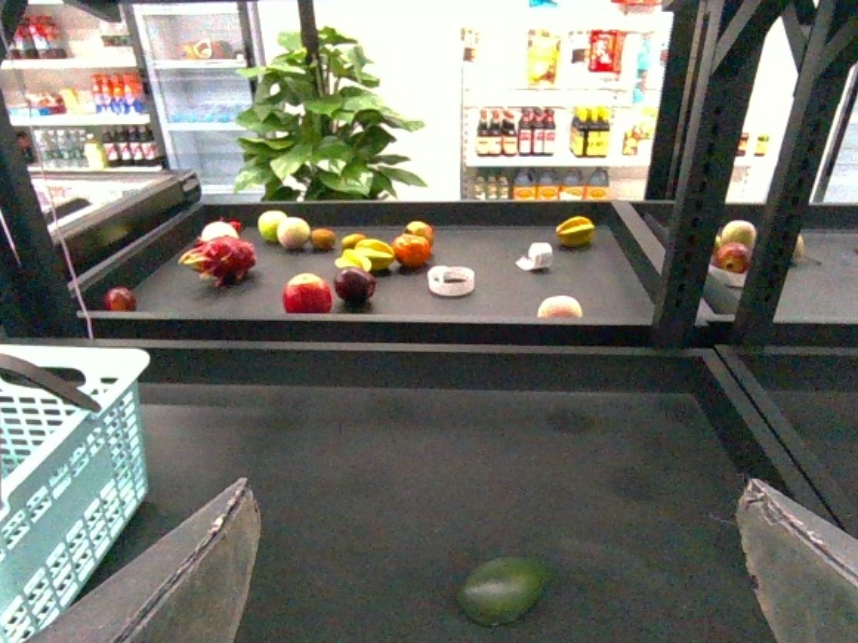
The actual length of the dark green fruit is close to 84mm.
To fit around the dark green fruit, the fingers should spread 60mm.
